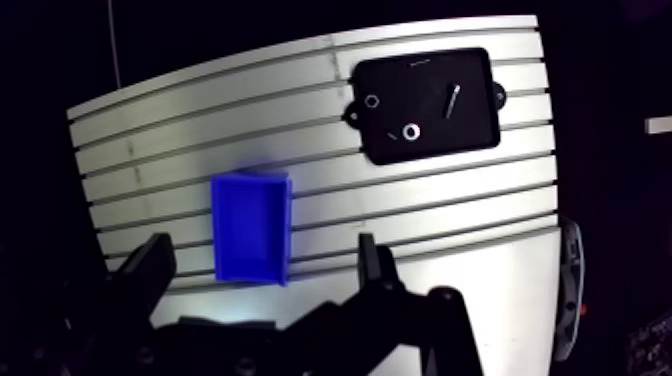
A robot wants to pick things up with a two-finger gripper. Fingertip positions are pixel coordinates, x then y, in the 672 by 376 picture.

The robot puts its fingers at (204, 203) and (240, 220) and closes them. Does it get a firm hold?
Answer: Yes

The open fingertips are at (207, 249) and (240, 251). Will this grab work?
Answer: Yes

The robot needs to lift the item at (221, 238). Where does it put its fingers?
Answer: [[206, 226], [237, 228]]

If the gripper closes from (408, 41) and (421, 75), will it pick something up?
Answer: Yes

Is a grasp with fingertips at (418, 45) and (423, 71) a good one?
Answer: Yes

